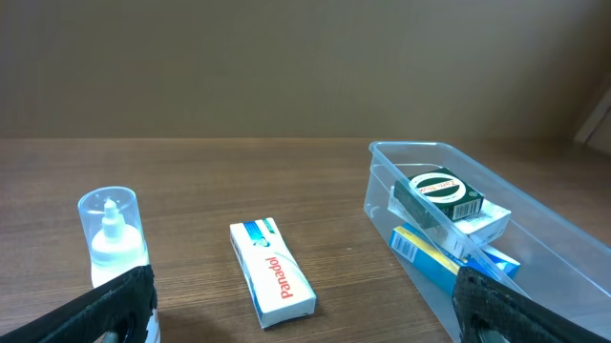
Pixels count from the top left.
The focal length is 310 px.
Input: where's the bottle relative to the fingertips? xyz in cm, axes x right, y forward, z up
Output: (-11.6, 8.7, 1.0)
